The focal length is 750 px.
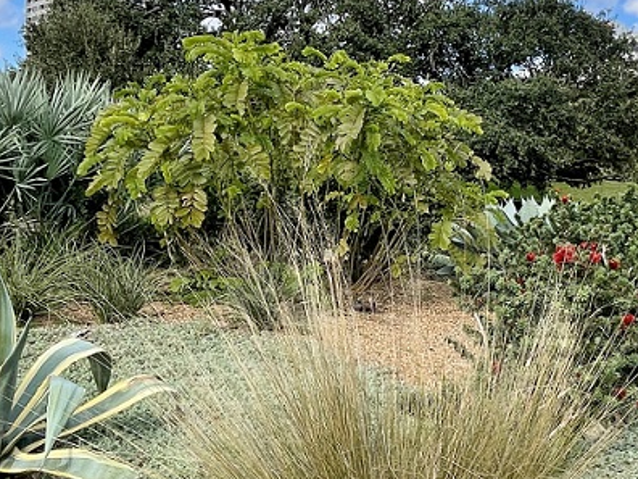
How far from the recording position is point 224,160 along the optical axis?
5.19 meters

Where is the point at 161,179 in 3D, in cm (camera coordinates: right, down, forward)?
(-115, -44, 570)

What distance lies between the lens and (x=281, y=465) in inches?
81.0

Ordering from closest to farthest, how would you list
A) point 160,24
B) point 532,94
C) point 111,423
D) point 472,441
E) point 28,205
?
point 472,441 → point 111,423 → point 28,205 → point 532,94 → point 160,24

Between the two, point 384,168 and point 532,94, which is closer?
point 384,168

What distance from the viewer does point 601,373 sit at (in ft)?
10.4

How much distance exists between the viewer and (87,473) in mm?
2451

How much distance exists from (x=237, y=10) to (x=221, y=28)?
67 cm

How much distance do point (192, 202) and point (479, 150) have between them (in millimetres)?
8036

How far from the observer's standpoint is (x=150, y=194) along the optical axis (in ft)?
19.2

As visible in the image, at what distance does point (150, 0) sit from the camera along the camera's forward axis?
19.4m

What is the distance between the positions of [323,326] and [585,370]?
144 centimetres

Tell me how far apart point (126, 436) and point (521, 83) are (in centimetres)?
1118

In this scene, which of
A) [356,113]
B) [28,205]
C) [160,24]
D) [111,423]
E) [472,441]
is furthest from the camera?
[160,24]

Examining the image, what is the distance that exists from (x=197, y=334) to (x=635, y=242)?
8.90 feet

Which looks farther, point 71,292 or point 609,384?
point 71,292

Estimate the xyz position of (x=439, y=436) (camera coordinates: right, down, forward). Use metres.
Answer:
(0.34, 0.55, 2.06)

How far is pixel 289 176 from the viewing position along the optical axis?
17.9 ft

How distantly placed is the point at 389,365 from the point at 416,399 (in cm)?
157

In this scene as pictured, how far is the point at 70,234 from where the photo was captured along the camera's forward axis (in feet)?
19.9

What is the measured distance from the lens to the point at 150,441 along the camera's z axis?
2.86m

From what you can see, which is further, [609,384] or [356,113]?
[356,113]

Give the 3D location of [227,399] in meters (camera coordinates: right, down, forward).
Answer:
(-0.28, 0.51, 2.41)
